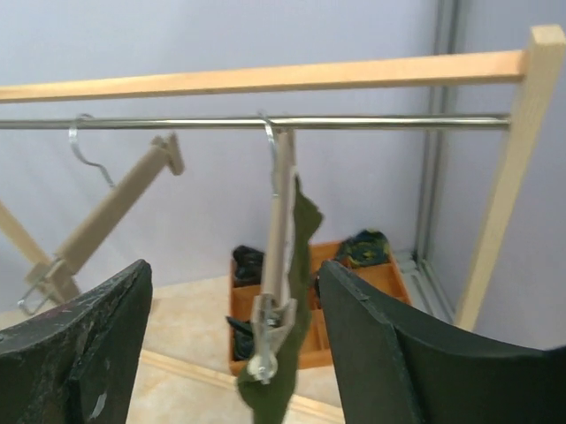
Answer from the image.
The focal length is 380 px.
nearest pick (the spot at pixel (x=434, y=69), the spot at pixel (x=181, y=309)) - the spot at pixel (x=434, y=69)
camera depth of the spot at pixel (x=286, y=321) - 27.4 centimeters
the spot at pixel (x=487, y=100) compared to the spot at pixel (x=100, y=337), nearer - the spot at pixel (x=100, y=337)
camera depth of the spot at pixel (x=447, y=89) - 63.4 centimeters
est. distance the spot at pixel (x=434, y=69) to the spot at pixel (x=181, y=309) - 76.6 centimeters
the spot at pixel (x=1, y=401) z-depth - 5.1 centimeters
